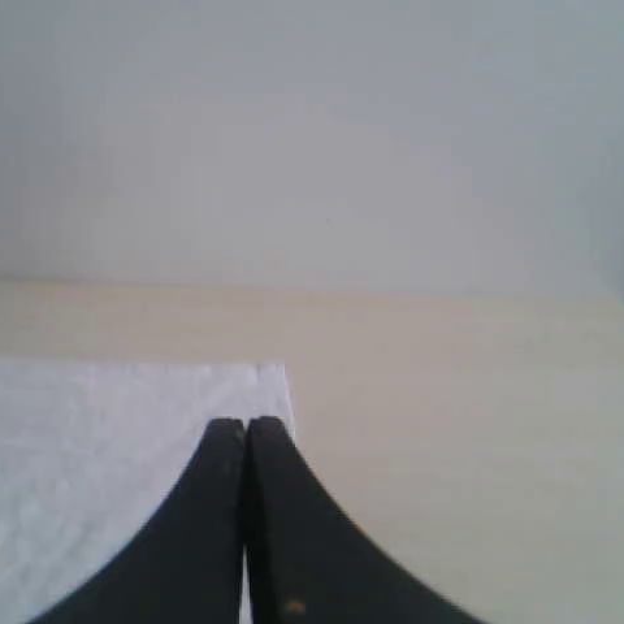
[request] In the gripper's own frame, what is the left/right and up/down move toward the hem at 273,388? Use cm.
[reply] right 3.0 cm, then down 19.7 cm
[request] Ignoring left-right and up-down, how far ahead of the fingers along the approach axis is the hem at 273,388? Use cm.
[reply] 37.8 cm
